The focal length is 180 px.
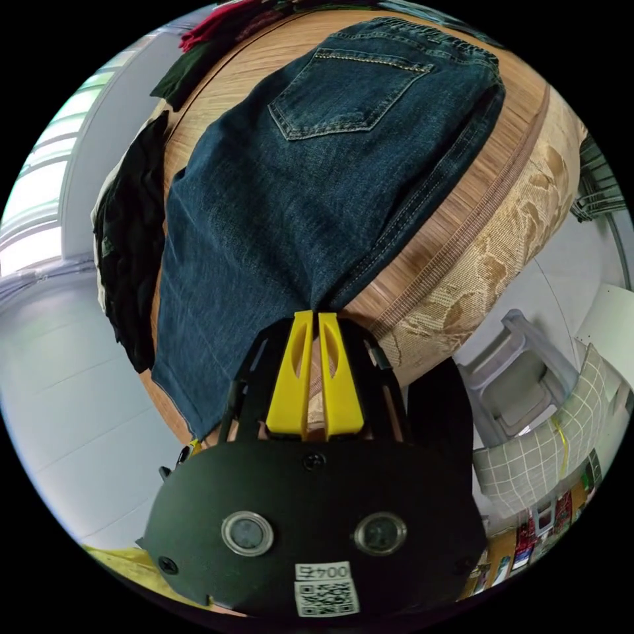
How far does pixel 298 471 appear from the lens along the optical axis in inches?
1.64

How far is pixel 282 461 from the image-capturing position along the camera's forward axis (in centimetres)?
4.4

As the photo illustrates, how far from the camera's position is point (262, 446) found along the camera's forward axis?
4.7cm

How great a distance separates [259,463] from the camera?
43mm

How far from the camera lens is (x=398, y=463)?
0.04 metres

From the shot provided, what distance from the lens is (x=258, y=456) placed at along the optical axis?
4.5 centimetres

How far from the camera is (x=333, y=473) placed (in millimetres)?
41

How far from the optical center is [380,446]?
47 mm
